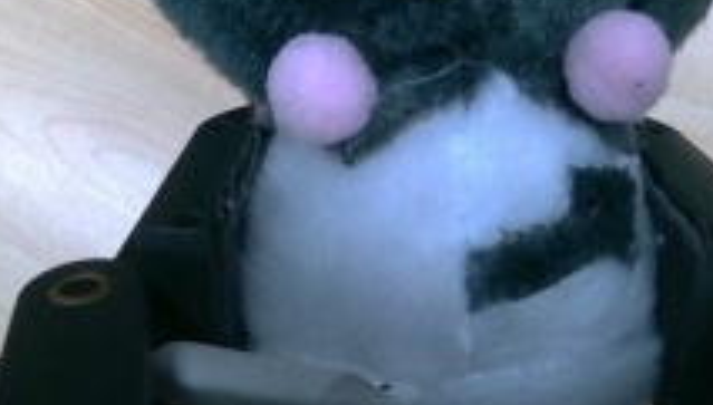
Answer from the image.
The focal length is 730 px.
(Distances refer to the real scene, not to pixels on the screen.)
Q: distance from the spot at (115, 232) to the spot at (225, 28)?
A: 21.9 cm
Q: If I'm looking through this camera, how far away is the spot at (61, 165)?
A: 26.7 cm
Q: For the spot at (98, 118) and the spot at (681, 195), which is farther from the camera?
A: The spot at (98, 118)
Q: Looking at this photo, what's the depth of the spot at (580, 18)?
A: 6.0 cm
Q: Quick one: depth of the spot at (225, 28)?
A: 6.4 cm
Q: Let me know the depth of the spot at (115, 232).
A: 26.8 cm
